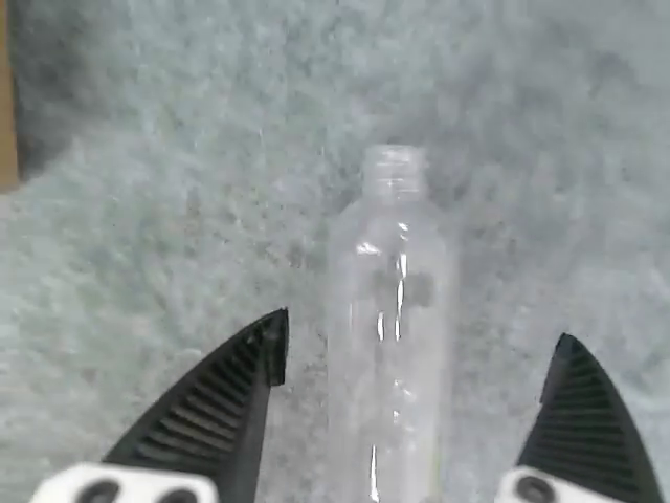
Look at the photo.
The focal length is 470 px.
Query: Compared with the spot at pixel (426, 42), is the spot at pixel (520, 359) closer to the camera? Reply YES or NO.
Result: NO
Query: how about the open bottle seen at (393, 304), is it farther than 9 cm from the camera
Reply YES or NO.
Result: YES
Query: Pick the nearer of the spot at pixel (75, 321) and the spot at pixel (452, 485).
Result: the spot at pixel (75, 321)
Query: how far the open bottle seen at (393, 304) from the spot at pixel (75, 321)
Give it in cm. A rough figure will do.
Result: 11 cm
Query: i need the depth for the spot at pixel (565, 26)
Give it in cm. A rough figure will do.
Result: 17 cm
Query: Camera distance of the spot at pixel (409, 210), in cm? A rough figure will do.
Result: 17 cm
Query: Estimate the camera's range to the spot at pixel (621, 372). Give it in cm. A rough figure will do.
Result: 20 cm
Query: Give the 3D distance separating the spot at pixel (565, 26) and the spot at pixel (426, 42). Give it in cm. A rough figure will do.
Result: 5 cm
